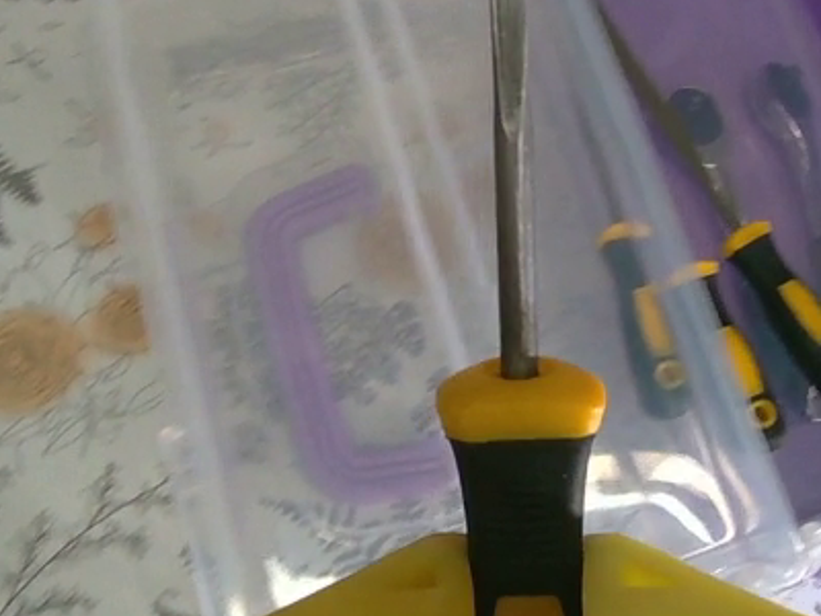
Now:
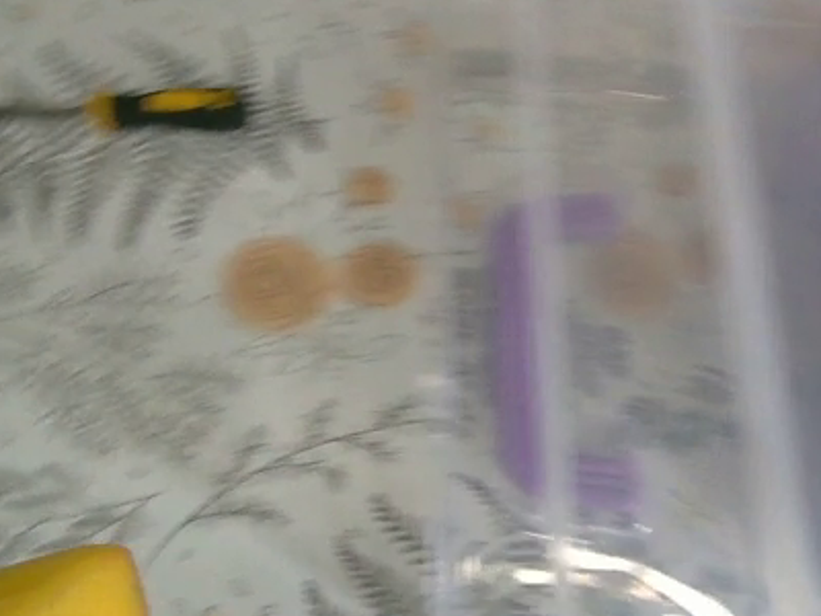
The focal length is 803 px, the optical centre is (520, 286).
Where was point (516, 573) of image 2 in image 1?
hidden
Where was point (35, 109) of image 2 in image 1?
out of view
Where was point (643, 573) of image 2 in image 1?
hidden
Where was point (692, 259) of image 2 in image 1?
[471, 206]
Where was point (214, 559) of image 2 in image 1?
out of view
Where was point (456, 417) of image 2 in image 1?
[246, 445]
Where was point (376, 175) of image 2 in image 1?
[105, 213]
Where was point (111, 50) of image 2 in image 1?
out of view
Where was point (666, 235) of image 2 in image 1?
[437, 188]
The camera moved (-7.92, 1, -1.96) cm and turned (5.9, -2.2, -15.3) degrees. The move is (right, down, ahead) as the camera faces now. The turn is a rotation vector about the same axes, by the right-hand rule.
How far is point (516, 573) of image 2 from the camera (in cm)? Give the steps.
Match in image 1: hidden, so can't triangulate
Depth: about 29.7 cm
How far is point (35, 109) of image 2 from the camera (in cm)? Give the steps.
Match in image 1: out of view, so can't triangulate
Depth: about 31.8 cm
